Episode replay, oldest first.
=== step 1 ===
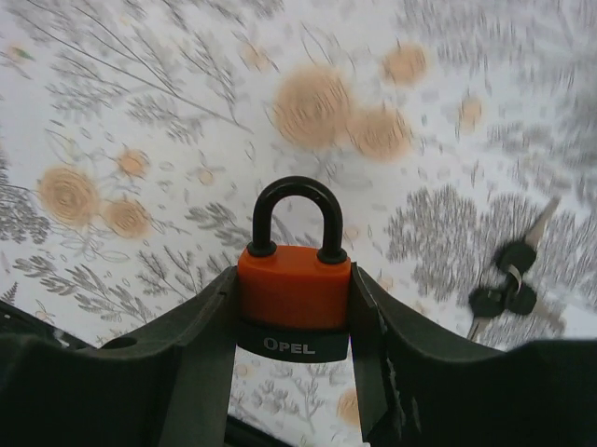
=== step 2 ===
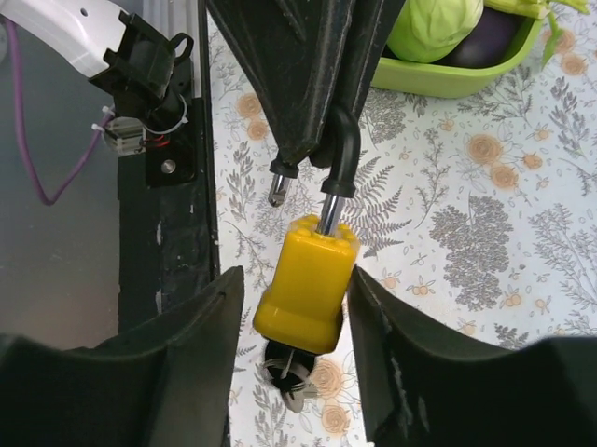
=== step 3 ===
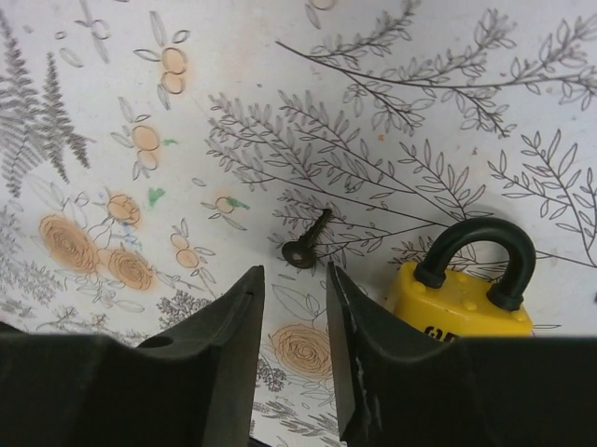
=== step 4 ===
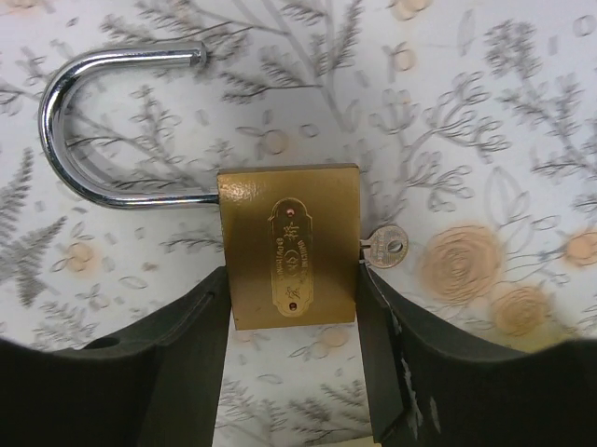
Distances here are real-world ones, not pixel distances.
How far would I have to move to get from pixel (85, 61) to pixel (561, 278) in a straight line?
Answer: 21.3 centimeters.
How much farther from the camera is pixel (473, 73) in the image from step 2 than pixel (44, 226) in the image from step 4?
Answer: 23.0 centimeters.
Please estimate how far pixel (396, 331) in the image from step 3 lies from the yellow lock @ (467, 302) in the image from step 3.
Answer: 5.0 centimeters.
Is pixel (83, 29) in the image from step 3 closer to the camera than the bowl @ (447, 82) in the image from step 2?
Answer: Yes.
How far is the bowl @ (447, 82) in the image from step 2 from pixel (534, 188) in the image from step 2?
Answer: 15.8 centimeters.
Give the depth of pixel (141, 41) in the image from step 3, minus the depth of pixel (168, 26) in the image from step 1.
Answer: -7.1 centimeters.
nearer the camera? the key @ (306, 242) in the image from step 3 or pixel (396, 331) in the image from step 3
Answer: Pixel (396, 331) in the image from step 3.
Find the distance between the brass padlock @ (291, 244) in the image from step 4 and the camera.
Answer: 13.8 centimeters.
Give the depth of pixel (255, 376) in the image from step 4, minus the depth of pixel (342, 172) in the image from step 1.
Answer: -4.2 centimeters.
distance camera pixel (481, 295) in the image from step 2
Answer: 39.5 centimeters.
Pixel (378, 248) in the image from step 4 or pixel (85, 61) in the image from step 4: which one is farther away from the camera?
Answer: Pixel (378, 248) in the image from step 4.
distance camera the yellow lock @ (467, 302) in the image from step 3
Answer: 12.0 centimeters.
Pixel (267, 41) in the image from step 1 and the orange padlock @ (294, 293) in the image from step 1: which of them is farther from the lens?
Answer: Pixel (267, 41) in the image from step 1.
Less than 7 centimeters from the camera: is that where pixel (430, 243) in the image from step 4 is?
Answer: No.
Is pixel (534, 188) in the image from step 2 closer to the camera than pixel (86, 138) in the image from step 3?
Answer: No.
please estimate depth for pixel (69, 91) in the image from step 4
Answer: 12.9 centimeters.
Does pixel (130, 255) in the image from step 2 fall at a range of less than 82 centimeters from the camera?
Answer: Yes.
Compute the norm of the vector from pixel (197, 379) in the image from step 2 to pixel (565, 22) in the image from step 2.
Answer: 60.9 centimeters.
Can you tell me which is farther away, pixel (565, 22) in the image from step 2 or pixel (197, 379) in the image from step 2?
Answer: Pixel (565, 22) in the image from step 2.
